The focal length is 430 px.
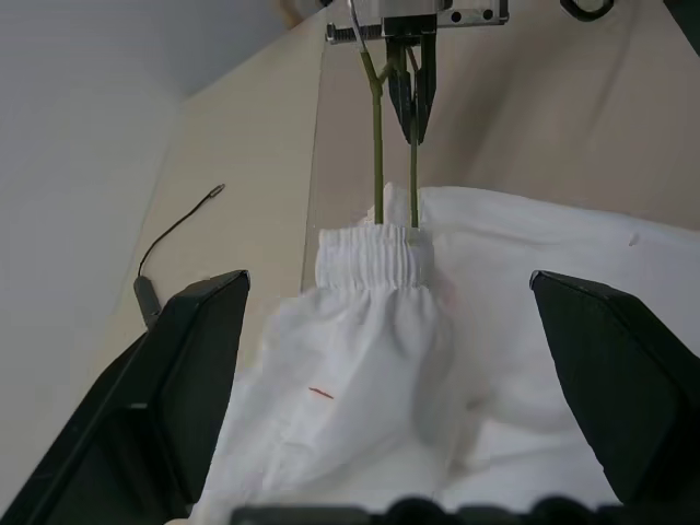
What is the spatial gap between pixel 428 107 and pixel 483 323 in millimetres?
162

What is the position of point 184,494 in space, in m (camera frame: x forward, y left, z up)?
(0.068, 0.027, -0.037)

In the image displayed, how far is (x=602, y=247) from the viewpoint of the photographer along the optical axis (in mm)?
293

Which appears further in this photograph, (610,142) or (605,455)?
(610,142)

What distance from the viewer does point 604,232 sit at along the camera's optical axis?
0.974 ft

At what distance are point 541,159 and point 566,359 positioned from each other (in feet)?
0.999

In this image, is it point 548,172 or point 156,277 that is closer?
point 548,172

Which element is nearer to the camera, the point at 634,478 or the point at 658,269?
the point at 634,478

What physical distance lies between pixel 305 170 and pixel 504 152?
10.32 inches

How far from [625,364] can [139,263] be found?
0.756 metres

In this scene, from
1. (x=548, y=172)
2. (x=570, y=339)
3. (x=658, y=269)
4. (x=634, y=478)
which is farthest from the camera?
(x=548, y=172)

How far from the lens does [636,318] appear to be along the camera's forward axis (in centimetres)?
7.3

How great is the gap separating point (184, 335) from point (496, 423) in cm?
25.9

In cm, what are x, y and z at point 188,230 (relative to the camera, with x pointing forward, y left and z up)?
(66.0, 25.2, 5.2)

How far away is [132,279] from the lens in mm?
702

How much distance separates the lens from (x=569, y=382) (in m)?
0.089

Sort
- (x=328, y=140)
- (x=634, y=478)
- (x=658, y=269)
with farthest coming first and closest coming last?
1. (x=328, y=140)
2. (x=658, y=269)
3. (x=634, y=478)

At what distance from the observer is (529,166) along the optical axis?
357 mm

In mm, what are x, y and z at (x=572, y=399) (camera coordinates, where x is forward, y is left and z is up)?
(88, -45, -28)

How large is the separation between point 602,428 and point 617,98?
0.349 m

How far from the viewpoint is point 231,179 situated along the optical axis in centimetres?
65.3

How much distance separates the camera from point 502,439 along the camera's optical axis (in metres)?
0.272

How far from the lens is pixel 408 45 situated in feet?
0.963
